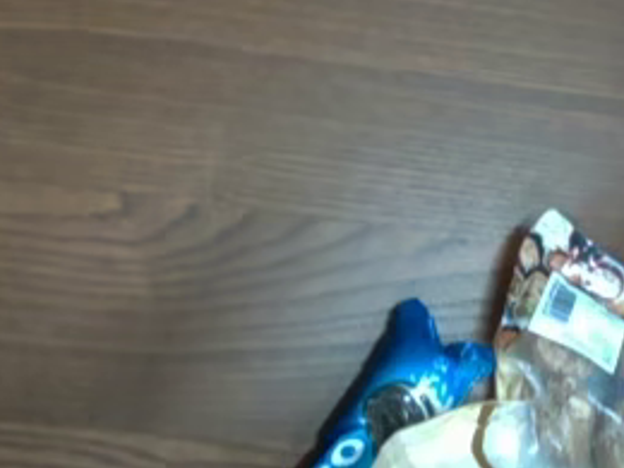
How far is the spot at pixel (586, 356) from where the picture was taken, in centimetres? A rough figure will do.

approximately 38 cm

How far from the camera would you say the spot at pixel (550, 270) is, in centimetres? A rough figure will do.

approximately 40 cm

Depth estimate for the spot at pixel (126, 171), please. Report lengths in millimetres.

approximately 436 mm

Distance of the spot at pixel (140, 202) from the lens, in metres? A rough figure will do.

approximately 0.43 m

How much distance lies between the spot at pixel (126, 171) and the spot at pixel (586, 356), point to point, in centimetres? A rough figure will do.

approximately 26 cm

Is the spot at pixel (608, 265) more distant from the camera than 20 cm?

yes

